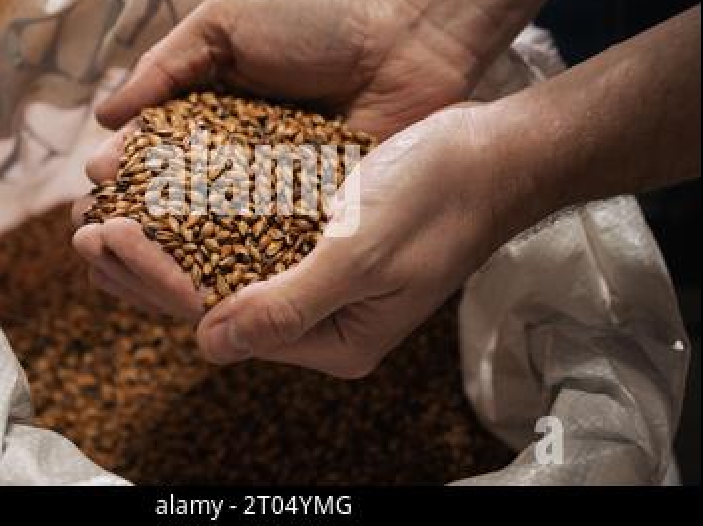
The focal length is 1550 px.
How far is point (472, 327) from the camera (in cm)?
79.8
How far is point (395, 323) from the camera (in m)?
0.70
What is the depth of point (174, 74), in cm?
76.6
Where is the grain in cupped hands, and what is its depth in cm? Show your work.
Position in the image: (230, 186)
Edge pixels: (86, 212), (373, 144)
Apparent size = √((373 - 86)² + (212 - 144)²) = 295 px
Real size ≈ 13.5 cm
Depth = focal length · real size / apparent size = 1550 · 13.5 / 295 = 70.9 cm
